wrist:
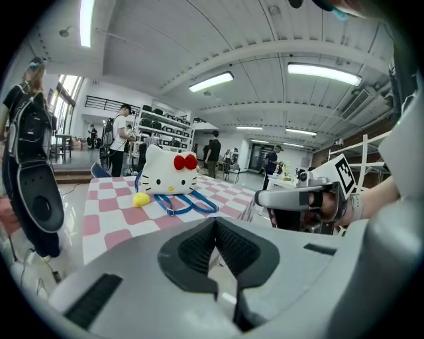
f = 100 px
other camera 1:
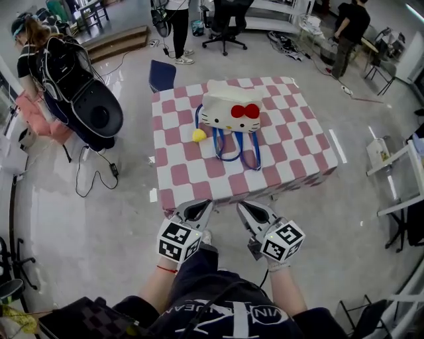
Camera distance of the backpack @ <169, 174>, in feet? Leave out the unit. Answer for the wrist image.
1.3
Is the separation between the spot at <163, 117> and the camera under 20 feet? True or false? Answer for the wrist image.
true
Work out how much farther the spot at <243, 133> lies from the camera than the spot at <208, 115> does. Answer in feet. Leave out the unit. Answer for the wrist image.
2.9
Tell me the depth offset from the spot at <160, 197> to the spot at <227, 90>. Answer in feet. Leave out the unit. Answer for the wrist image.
7.1
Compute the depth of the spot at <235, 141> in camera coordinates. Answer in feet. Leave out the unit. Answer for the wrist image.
17.9
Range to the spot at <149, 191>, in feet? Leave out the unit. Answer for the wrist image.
1.2
